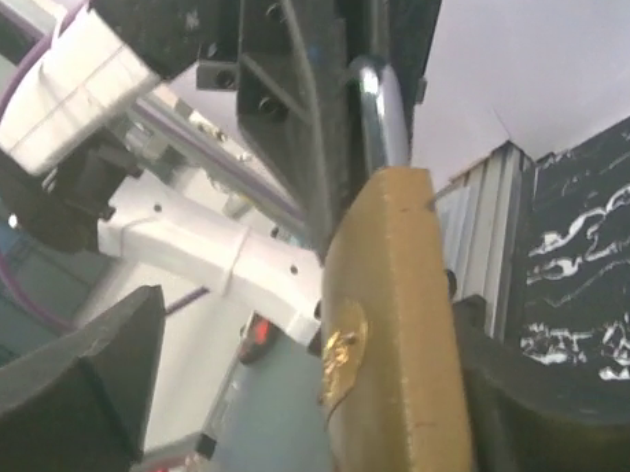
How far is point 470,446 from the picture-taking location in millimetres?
86

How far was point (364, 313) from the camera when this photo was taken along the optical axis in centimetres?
10.6

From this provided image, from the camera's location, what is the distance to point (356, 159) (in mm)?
139

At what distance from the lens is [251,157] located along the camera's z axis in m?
0.829

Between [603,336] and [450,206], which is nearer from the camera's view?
[603,336]

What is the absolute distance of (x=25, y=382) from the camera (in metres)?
0.082

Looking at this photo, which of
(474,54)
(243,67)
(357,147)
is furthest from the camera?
(474,54)

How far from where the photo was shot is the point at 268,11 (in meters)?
0.172

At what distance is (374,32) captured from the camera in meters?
0.147

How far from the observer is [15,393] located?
7.8 cm

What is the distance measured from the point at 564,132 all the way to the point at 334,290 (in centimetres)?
63.5

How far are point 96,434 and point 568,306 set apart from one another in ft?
1.478

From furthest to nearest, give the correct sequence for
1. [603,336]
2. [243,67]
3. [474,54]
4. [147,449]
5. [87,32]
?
[147,449] → [474,54] → [603,336] → [87,32] → [243,67]

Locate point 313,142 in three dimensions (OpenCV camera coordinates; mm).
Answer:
(-1, -23, 147)

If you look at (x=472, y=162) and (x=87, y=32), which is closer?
(x=87, y=32)

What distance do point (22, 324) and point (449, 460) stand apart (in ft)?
7.882

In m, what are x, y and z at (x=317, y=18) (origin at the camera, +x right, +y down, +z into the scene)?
(0.000, -0.053, 0.144)

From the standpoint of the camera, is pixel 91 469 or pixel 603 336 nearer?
pixel 91 469

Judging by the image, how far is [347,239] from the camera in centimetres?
12.1

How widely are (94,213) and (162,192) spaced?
57 mm

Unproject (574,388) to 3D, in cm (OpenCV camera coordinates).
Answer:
(3.5, 2.1, 8.3)

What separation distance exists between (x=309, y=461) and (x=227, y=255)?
0.296m

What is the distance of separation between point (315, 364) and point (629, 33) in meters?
0.513
